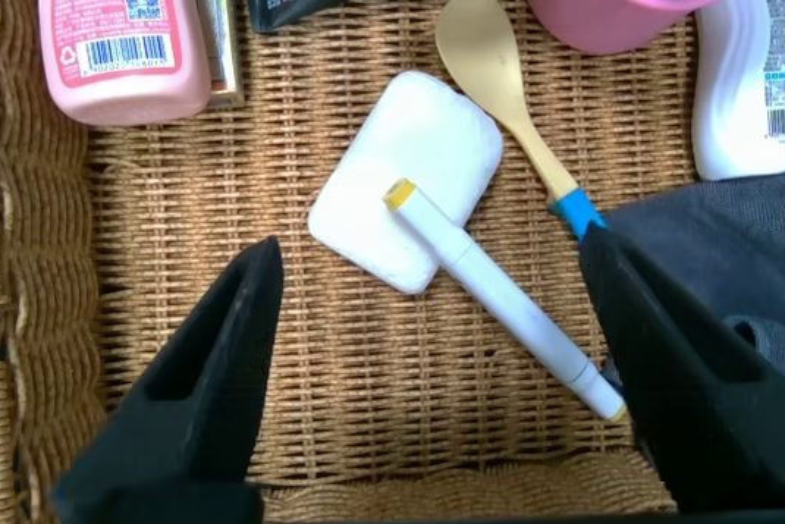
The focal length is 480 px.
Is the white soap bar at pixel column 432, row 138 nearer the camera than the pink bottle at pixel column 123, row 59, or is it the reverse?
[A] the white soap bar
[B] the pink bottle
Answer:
B
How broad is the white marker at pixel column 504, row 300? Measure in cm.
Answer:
1.6 cm.
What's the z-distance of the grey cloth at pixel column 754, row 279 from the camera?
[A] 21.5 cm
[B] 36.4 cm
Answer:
A
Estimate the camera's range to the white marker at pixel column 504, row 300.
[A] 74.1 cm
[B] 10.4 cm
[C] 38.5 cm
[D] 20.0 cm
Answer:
D
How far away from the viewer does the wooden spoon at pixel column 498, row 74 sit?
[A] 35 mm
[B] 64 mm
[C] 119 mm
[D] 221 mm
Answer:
D
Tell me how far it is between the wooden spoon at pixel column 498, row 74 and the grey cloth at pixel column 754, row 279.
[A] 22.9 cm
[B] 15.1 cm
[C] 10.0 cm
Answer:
B
